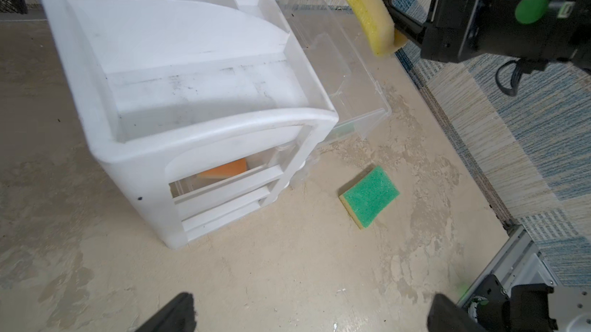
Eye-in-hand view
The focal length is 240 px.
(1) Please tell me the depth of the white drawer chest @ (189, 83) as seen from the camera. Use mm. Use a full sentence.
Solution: From where the picture was taken, the white drawer chest @ (189, 83) is about 194 mm away.
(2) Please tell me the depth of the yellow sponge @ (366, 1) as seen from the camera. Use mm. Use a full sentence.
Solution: From where the picture was taken, the yellow sponge @ (366, 1) is about 212 mm away.
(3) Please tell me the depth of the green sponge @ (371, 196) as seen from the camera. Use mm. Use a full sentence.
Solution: From where the picture was taken, the green sponge @ (371, 196) is about 463 mm away.
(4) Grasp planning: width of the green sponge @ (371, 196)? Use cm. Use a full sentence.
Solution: From the image, the width of the green sponge @ (371, 196) is estimated at 7 cm.
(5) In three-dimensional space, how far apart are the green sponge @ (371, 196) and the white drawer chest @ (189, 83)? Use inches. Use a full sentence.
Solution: In the real scene, the green sponge @ (371, 196) and the white drawer chest @ (189, 83) are separated by 14 in, point to point.
